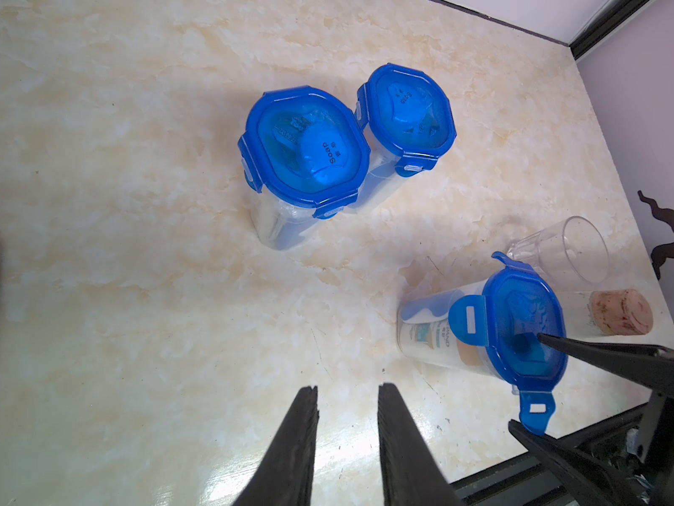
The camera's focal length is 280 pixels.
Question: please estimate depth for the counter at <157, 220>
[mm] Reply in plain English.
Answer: The counter at <157, 220> has a depth from the camera of 280 mm.

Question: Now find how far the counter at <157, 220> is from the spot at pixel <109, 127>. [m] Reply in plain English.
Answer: Taking depth into account, the spot at pixel <109, 127> and the counter at <157, 220> are 0.101 m apart.

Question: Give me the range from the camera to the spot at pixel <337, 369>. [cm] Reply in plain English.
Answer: The distance from the camera to the spot at pixel <337, 369> is 30.4 cm.

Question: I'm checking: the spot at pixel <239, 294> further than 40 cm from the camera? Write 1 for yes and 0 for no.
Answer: 0

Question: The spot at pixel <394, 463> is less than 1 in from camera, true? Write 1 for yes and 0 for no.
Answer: 0

